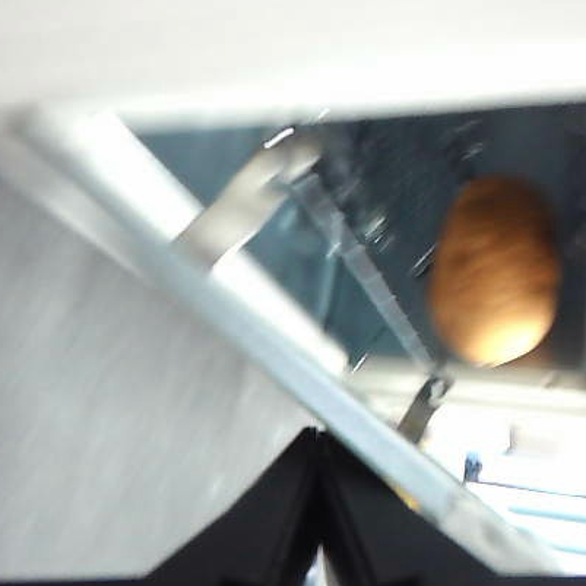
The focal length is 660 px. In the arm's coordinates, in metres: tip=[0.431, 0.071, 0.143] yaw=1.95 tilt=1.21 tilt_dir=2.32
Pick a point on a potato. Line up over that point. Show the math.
Potato: pixel (497, 269)
Going straight down, the gripper lands at: (322, 472)
Error right in the picture: about 0.186 m
Error up in the picture: about 0.046 m
Picture right, in the arm's axes = (cos(yaw), sin(yaw)) = (cos(1.95), sin(1.95)) = (-0.370, 0.929)
Picture up, in the arm's axes = (-sin(yaw), cos(yaw)) = (-0.929, -0.370)
Move = error right * picture right + error up * picture up = 0.186 * (-0.370, 0.929) + 0.046 * (-0.929, -0.370) = (-0.112, 0.156) m
Goal = tip + move = (0.431, 0.071) + (-0.112, 0.156) = (0.319, 0.227) m
Distance to move = sqrt((-0.112)^2 + 0.156^2) = 0.192 m
Lined up before the move (within 0.02 m)? 0.192 >= 0.02, so no
